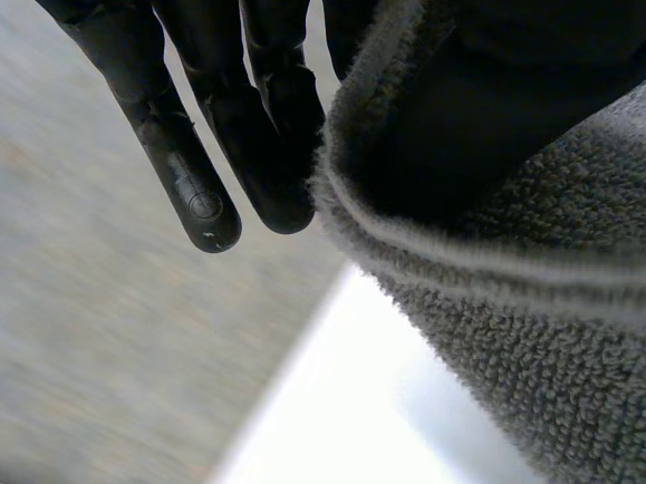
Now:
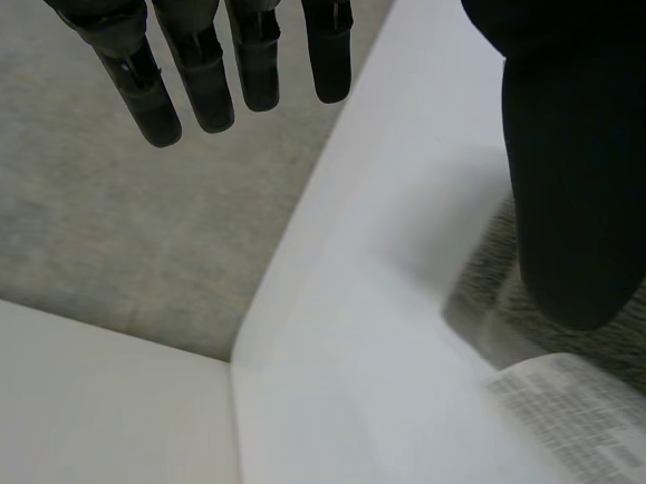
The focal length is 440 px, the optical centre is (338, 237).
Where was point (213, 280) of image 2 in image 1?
[181, 448]
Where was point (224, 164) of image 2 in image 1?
[213, 337]
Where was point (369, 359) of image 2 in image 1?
out of view
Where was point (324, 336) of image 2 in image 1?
out of view
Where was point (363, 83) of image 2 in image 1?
[347, 279]
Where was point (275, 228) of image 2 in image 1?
[250, 399]
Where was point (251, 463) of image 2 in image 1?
out of view
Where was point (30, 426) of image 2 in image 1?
out of view
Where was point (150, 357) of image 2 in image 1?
out of view
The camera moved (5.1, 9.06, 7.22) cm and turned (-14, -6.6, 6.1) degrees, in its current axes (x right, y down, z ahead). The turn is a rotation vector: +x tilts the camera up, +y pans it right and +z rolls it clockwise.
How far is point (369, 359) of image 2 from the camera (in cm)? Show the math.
In image 1: out of view, so can't triangulate
Depth by eye ≈ 28.9 cm
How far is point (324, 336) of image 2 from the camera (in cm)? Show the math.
In image 1: out of view, so can't triangulate
Depth by eye ≈ 36.2 cm
